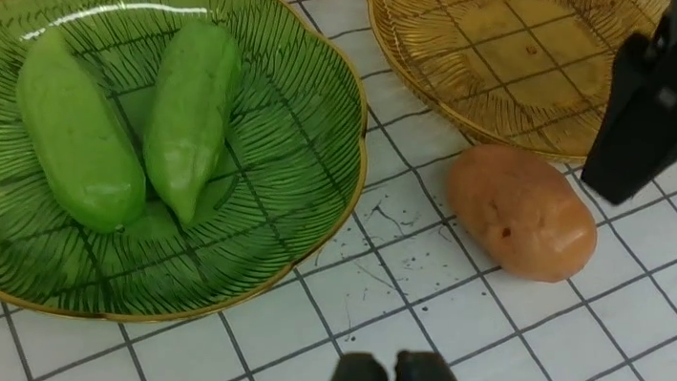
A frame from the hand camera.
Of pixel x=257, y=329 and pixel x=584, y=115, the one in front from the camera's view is pixel x=257, y=329.
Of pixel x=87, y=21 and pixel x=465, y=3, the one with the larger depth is pixel x=465, y=3.
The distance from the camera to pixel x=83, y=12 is 52.7 cm.
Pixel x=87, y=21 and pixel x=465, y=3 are 26.4 cm apart.
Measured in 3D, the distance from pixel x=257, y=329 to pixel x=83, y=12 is 22.4 cm.
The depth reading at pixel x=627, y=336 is 47.8 cm.
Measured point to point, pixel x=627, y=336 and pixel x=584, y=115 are 16.5 cm apart.
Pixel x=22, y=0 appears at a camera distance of 51.8 cm.
